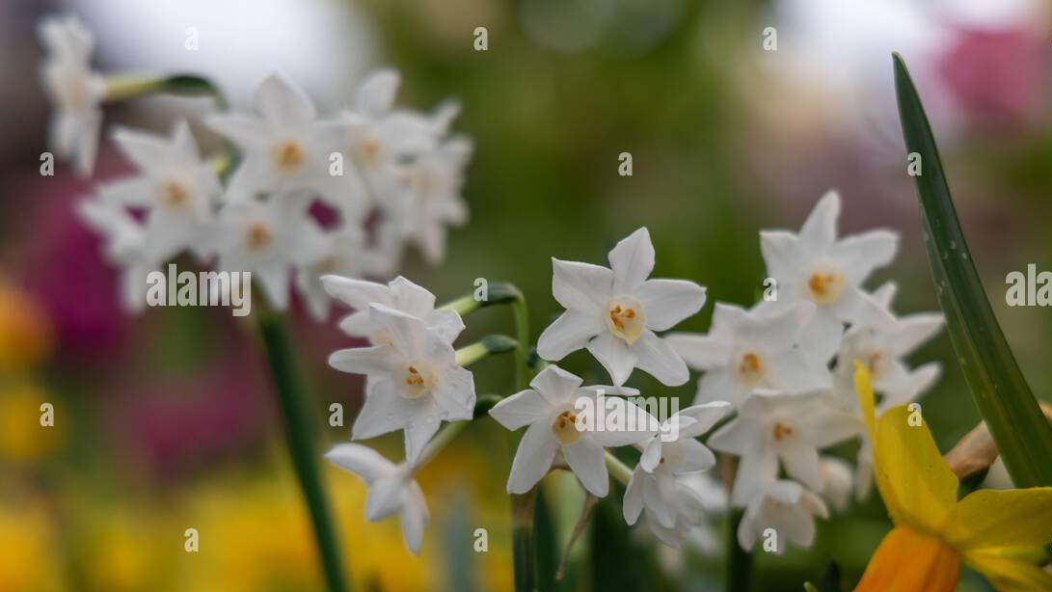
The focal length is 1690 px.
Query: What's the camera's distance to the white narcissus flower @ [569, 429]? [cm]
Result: 29.3 centimeters
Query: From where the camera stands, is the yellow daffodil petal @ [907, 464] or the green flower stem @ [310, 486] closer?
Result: the yellow daffodil petal
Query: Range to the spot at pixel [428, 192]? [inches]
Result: 15.3 inches
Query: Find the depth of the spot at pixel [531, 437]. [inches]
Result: 11.5 inches
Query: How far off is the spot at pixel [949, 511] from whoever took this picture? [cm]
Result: 31.6 centimeters
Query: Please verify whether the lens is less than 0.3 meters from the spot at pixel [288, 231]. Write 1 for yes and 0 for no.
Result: 0
